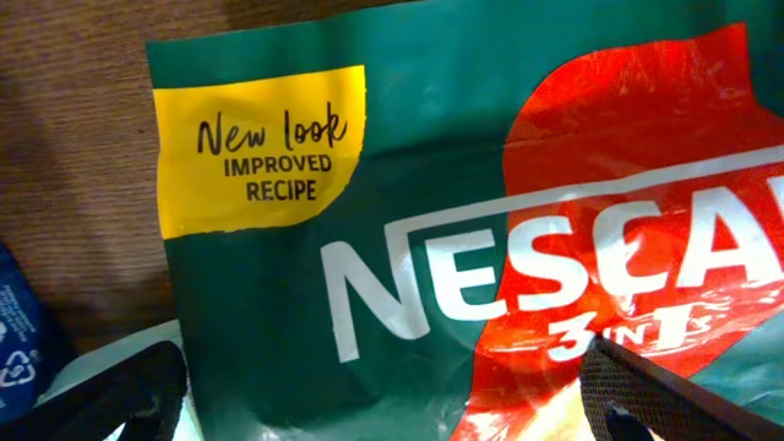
Operator: Relative to the hand, does the dark blue packet fall on the left or right?
Robot: left
Operator: After going 1.4 cm forward, am I still short of the dark blue packet?
Robot: yes
